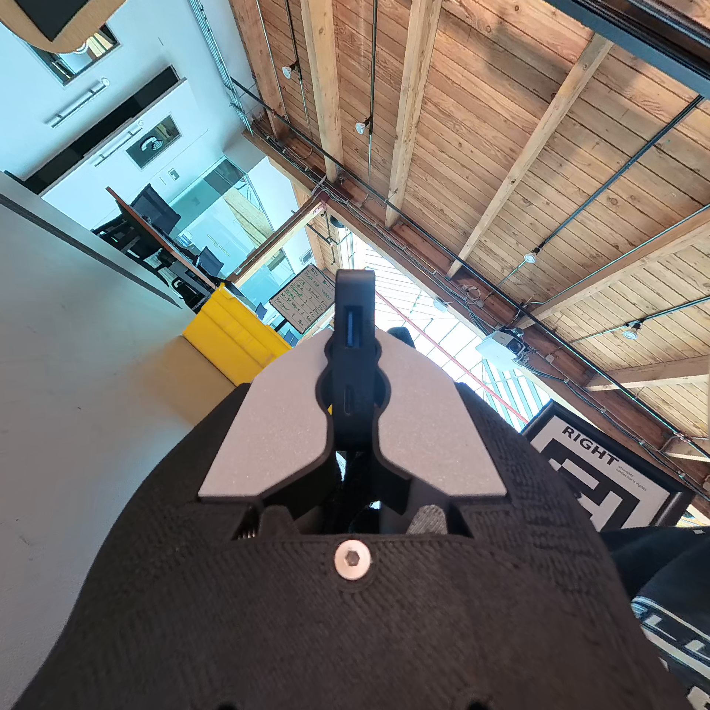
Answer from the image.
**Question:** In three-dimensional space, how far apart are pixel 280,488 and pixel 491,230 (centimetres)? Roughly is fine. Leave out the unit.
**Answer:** 418

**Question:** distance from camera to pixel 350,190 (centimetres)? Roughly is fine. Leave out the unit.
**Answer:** 491

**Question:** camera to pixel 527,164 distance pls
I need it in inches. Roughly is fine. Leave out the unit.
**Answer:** 97

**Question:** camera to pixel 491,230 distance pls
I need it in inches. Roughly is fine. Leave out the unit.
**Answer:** 141

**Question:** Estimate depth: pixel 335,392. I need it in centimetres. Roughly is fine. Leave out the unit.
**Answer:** 10

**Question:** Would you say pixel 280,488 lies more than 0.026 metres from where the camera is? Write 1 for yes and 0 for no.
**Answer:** 1

